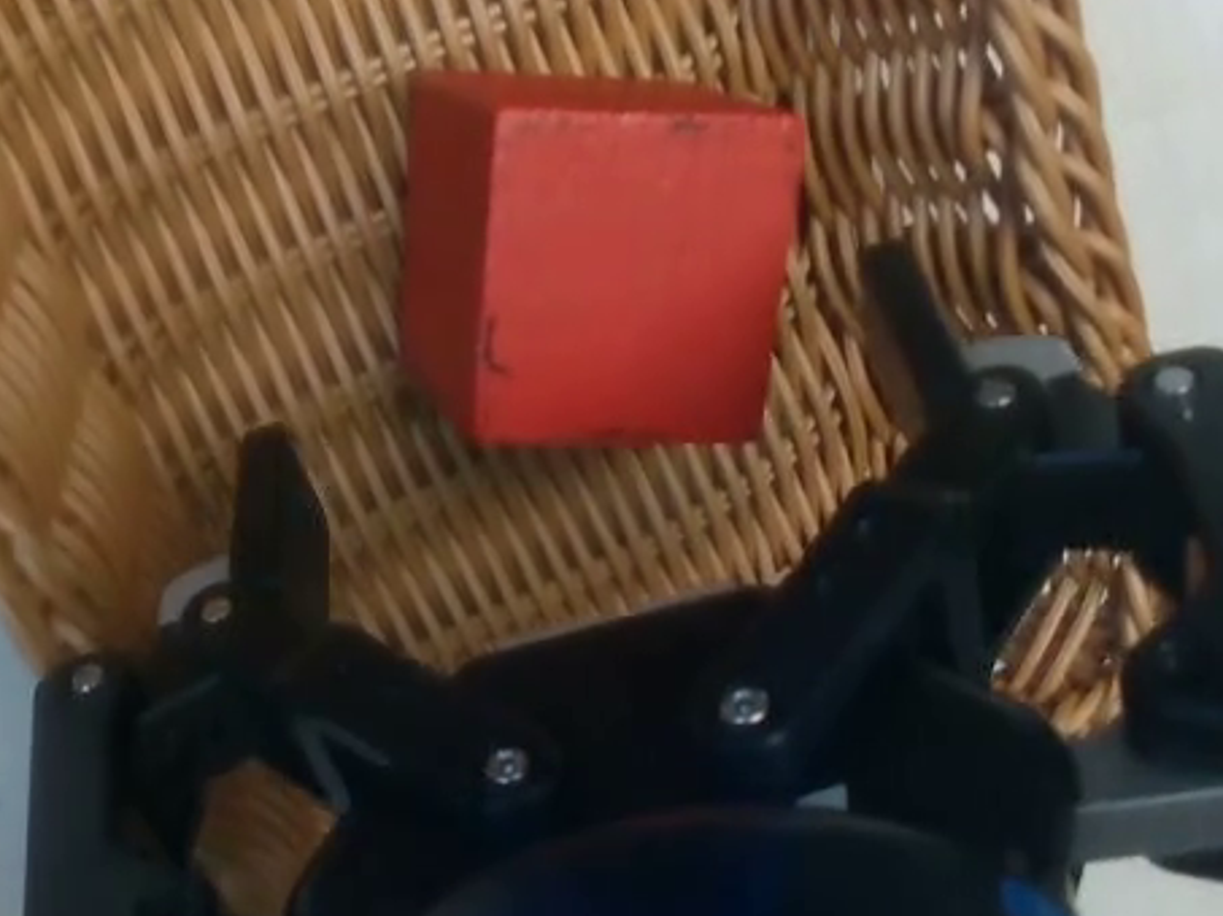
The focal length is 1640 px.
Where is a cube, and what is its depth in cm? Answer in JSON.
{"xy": [600, 252], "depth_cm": 24.7}
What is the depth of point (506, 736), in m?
0.138
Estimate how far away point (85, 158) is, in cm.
27.7
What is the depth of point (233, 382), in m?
0.298
